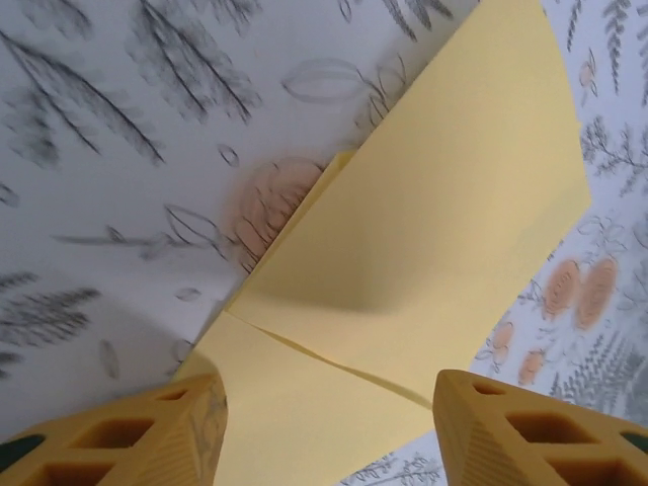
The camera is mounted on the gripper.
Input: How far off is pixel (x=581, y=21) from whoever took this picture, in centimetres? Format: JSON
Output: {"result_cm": 13.1}
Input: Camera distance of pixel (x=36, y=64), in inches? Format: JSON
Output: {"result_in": 2.4}
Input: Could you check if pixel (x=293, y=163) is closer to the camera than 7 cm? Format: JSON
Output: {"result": false}
